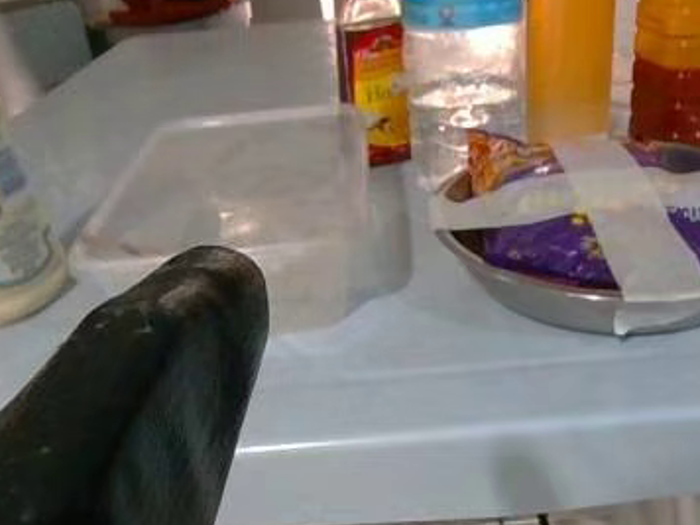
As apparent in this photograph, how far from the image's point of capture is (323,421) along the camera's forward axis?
289 millimetres

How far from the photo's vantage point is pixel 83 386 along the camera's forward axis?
7.0cm

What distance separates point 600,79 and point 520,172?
14.5 centimetres

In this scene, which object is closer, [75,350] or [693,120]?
[75,350]

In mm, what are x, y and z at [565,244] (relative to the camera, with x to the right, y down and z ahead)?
(88, -7, 317)

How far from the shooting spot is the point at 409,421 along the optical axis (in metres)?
0.28

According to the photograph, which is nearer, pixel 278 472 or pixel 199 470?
pixel 199 470

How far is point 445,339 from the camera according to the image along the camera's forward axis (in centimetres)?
32.5

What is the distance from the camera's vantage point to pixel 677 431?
259mm

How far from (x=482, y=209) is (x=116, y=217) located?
0.17 meters

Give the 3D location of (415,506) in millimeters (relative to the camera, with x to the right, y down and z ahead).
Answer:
(24, 85, 278)

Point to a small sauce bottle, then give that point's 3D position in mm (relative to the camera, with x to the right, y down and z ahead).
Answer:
(370, 48), at (14, -129, 482)

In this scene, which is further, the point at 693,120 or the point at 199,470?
the point at 693,120

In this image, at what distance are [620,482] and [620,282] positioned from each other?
0.240ft

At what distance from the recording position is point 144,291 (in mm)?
85

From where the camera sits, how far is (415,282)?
36.9 cm

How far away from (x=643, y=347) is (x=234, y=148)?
0.882 ft

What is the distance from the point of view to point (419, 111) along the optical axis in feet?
1.41
